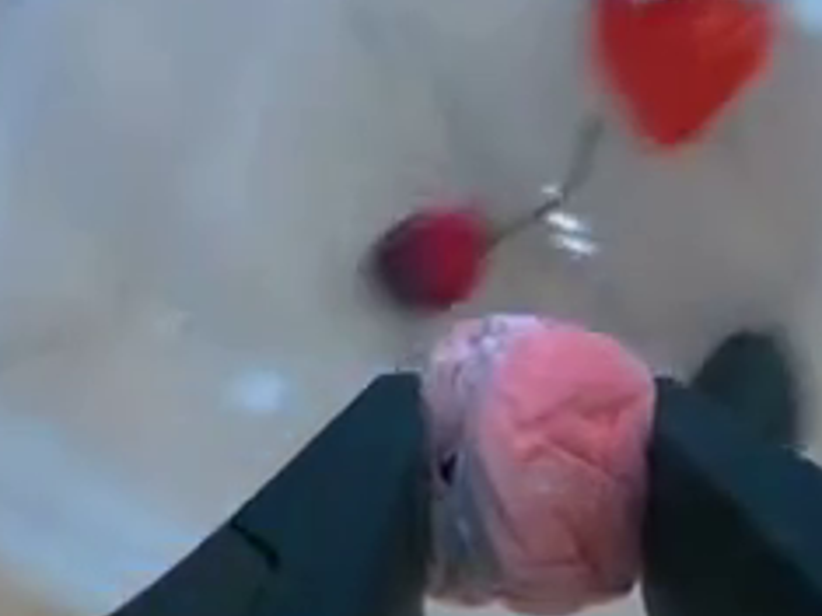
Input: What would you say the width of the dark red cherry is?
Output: 0.024 m.
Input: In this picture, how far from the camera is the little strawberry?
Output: 0.202 m.
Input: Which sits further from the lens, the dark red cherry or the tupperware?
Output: The tupperware.
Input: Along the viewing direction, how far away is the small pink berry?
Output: 0.087 m.
